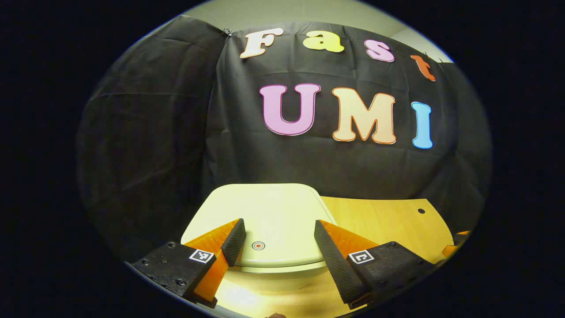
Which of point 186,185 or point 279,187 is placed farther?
point 186,185

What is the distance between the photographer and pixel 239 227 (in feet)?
0.416

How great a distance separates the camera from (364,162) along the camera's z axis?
60.7 cm

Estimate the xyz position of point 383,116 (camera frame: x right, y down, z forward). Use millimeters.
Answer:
(489, -240, 516)

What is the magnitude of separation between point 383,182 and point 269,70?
3.024 feet

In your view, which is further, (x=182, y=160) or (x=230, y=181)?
(x=230, y=181)

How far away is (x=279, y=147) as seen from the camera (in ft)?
2.283

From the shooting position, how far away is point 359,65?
469 mm

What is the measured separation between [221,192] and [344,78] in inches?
28.24

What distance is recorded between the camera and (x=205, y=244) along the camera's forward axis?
80mm

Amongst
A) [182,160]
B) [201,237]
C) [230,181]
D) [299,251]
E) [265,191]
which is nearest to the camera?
[201,237]

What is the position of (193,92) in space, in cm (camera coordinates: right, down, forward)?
(-45.9, -39.8, 53.1)

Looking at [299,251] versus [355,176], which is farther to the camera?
[355,176]

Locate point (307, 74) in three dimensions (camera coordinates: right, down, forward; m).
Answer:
(0.123, -0.480, 0.556)

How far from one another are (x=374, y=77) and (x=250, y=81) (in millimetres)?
668

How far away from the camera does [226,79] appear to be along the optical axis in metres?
0.661

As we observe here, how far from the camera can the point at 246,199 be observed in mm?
215

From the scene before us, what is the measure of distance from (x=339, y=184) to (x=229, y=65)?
3.356 ft

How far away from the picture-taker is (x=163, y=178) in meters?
0.439

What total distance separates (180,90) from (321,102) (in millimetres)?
671

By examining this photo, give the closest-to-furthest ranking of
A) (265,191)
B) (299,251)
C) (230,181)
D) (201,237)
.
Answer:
(201,237) < (299,251) < (265,191) < (230,181)

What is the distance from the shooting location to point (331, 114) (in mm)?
585

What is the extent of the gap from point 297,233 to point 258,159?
24.74 inches
